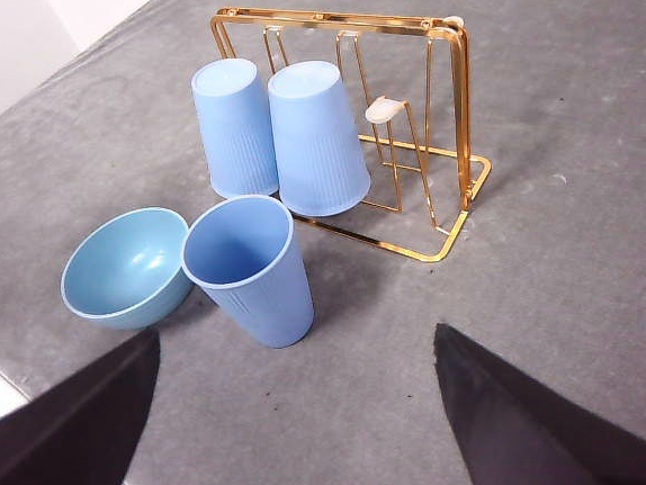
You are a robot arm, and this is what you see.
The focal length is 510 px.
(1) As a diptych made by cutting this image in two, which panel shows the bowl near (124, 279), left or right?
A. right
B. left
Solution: B.
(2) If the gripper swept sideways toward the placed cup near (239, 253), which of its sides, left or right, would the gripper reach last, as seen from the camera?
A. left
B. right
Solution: A.
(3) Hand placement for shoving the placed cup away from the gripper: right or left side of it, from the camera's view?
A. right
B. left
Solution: A.
